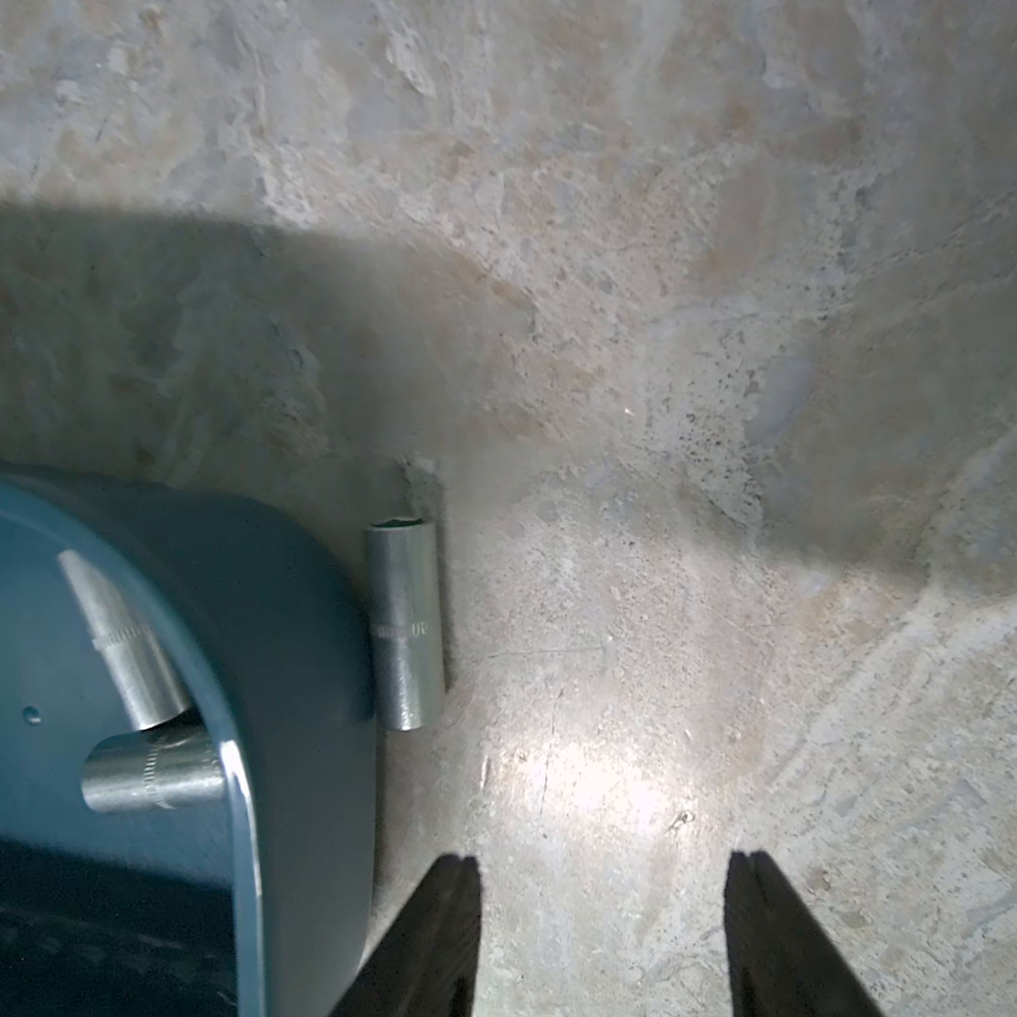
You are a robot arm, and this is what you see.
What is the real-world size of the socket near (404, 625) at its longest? around 4.7 cm
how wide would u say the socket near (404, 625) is around 1.6 cm
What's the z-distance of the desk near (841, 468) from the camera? around 13.8 cm
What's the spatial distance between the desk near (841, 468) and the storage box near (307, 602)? around 12.0 cm
